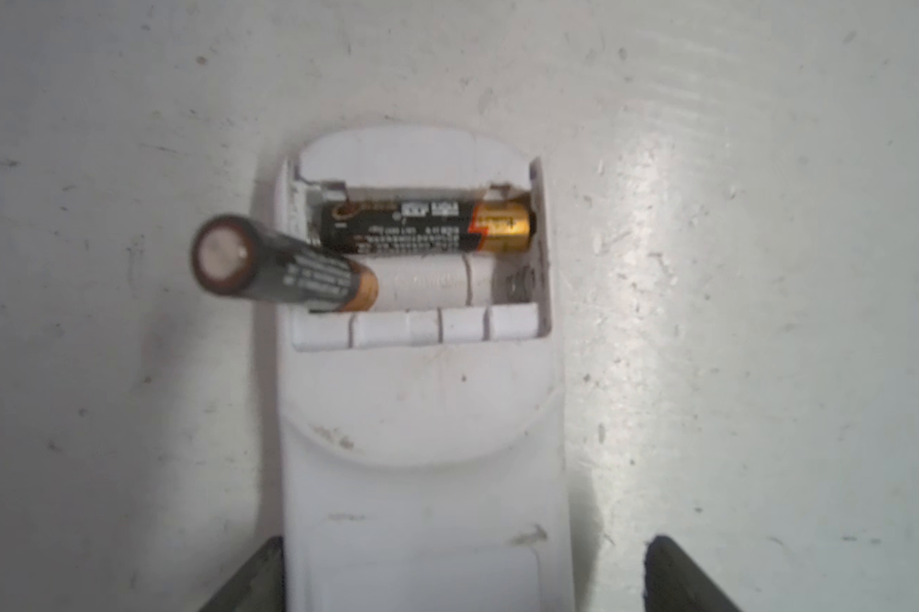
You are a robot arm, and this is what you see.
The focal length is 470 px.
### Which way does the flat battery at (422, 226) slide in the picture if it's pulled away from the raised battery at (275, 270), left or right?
Right

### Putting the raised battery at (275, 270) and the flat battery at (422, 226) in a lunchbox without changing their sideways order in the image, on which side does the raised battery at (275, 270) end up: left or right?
Left

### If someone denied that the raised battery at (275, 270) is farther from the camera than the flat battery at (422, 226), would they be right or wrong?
Right

